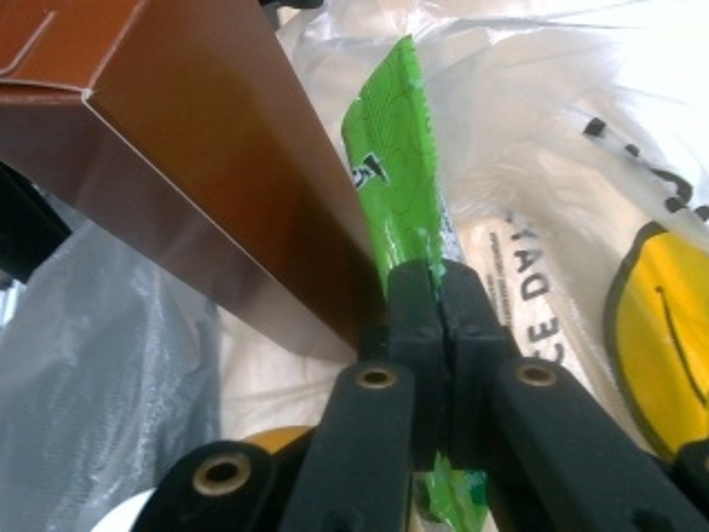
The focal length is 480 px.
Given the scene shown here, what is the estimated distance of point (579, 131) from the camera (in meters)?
0.193

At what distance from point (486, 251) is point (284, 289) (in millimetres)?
136

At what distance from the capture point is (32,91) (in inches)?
3.50

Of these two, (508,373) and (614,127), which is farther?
(614,127)

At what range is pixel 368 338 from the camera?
0.295 ft

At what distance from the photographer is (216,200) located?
0.386ft

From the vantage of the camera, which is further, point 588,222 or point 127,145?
point 588,222

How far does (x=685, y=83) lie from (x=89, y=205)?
0.188m

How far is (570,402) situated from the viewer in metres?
0.063

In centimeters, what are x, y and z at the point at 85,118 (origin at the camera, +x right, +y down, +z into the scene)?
(-4.8, -2.6, 8.9)

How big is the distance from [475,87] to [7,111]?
0.155 m

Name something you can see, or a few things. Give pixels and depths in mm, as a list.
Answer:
- bright green packet (404, 176): 105 mm

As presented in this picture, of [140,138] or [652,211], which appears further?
[652,211]

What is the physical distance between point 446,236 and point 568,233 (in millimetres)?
162

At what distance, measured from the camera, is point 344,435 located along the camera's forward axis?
0.193 ft

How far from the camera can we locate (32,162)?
0.113 metres

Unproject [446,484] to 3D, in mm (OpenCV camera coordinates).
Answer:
(17, 41, 89)

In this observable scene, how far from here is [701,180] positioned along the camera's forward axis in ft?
0.521
